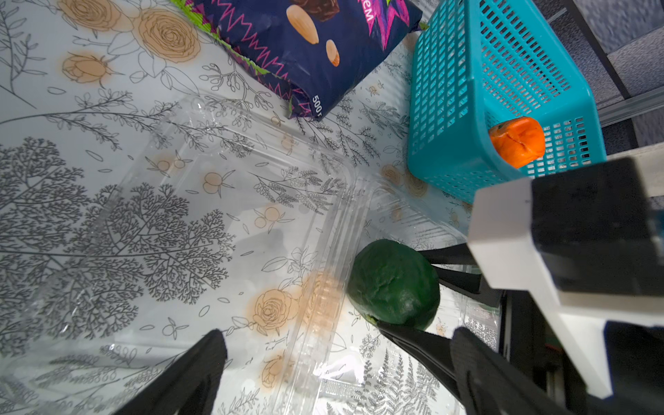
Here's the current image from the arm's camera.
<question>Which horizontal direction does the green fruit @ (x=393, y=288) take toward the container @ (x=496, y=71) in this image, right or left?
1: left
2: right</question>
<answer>2</answer>
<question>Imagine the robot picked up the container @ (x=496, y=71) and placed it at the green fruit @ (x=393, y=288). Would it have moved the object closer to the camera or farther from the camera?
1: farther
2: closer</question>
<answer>2</answer>
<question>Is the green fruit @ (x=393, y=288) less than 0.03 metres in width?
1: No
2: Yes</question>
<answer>1</answer>
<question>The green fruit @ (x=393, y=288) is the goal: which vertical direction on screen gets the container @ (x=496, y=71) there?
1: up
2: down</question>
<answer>2</answer>
